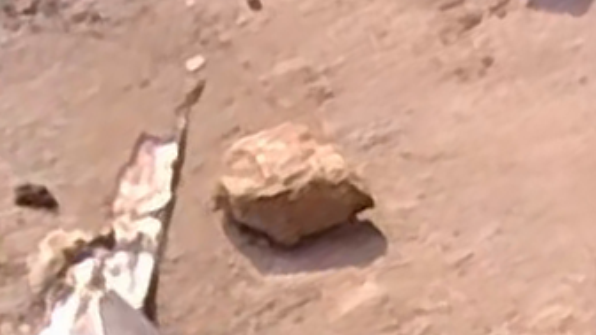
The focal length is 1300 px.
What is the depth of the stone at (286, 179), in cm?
61.1
